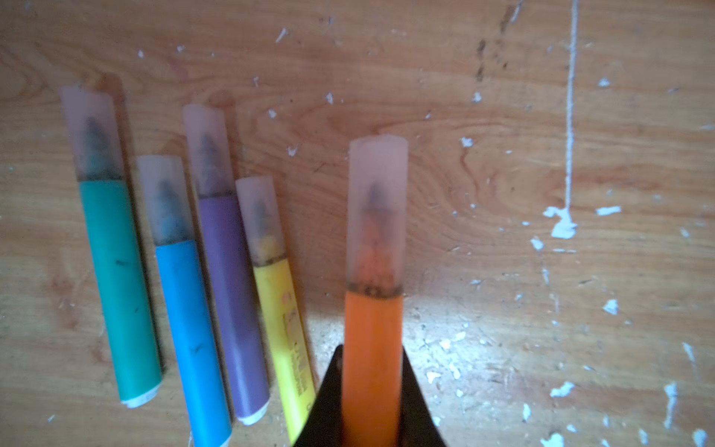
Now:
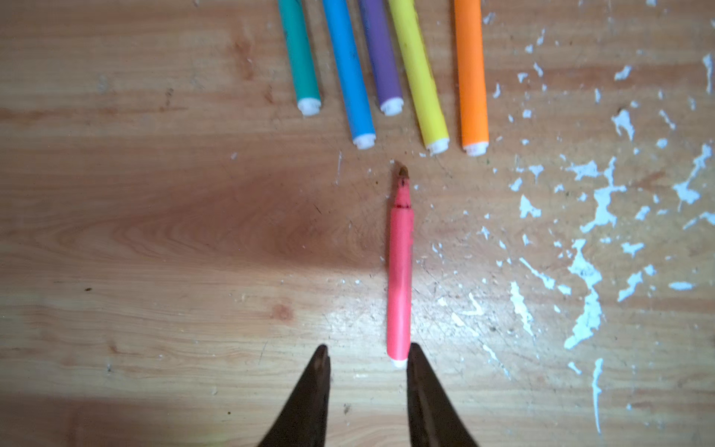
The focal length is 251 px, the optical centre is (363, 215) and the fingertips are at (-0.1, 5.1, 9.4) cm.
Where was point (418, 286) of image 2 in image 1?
out of view
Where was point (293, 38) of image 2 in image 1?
[114, 321]
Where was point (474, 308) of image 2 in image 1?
out of view
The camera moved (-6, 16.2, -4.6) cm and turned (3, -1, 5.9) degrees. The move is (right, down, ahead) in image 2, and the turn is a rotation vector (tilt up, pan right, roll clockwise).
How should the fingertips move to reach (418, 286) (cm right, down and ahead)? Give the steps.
In image 1: out of view, so can't triangulate
Estimated depth ≈ 17.6 cm
Right of the camera ≈ 3.9 cm
Down from the camera ≈ 4.7 cm
Offset = (right, down, depth) - fingertips = (3.9, 4.7, 17.6) - (-0.1, 5.1, 9.4) = (4.0, -0.4, 8.2) cm
Is that point where the fingertips would close? no
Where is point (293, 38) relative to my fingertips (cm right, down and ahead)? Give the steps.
In image 1: (114, 321)
Lens distortion: small
Corrected for the turn = (114, 321) rotated by (-3, 1, -5.9) degrees = (129, 360)
Parallax in y = 360 - 38 = 322 px
Pixels from centre = 360 - 215 = 145 px
Depth = (focal length × move down - pixels from centre × move ahead) / parallax = (251 × 16.2 - 145 × (-4.6)) / 322 = (4066.2 - (-667)) / 322 = 4733.2 / 322 = 14.7 cm
Right of the camera ≈ -4.1 cm
Down from the camera ≈ -9.7 cm
Offset = (right, down, depth) - fingertips = (-4.1, -9.7, 14.7) - (-0.1, 5.1, 9.4) = (-4.0, -14.8, 5.3) cm
Is that point where the fingertips would close? no
